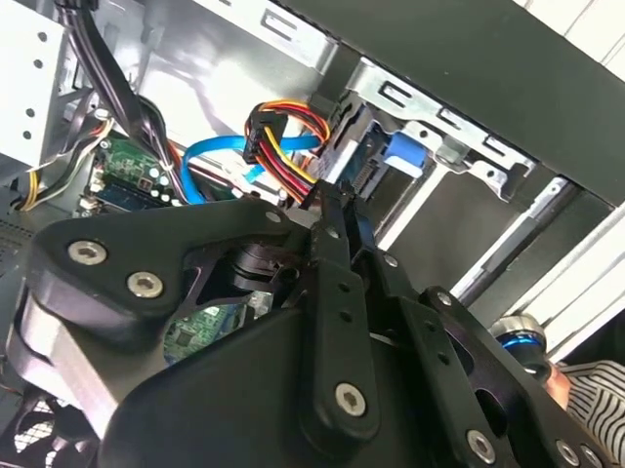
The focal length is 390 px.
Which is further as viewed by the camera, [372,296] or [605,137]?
[605,137]

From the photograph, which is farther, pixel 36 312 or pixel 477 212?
pixel 477 212

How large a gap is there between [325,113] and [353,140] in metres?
0.03

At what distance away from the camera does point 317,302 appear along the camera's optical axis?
3.22 inches

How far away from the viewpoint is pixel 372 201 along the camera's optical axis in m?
0.18

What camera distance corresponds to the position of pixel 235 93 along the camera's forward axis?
30.2cm

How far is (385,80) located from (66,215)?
327 mm

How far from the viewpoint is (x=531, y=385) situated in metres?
0.09

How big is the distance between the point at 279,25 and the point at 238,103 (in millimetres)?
188

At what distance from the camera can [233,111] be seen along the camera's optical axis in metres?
0.31

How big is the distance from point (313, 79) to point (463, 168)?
0.552ft

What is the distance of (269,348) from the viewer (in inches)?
2.94

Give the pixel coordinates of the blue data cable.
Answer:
[213, 144]

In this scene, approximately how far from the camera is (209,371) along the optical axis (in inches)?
2.55

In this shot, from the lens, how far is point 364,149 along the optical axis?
17.7 cm

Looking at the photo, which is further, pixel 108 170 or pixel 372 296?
pixel 108 170

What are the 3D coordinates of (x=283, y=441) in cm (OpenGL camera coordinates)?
(-0.4, -3.3, -6.0)

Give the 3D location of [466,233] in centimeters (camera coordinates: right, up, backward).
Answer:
(8.9, -0.1, -22.1)
